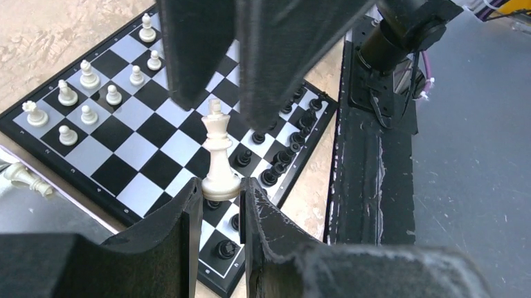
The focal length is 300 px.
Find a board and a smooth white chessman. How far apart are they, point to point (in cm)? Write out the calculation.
Board: pixel (134, 157), depth ≈ 30.3 cm
Smooth white chessman: pixel (36, 114), depth ≈ 28.6 cm
Difference in the image plane ≈ 10.0 cm
Depth difference = 30.3 - 28.6 = 1.7 cm
Total distance = √(difference in the image plane² + depth difference²) = √(10.0² + 1.7²) = 10.1 cm
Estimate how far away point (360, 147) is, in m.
0.40
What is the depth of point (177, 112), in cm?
33.8
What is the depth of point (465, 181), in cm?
41.3
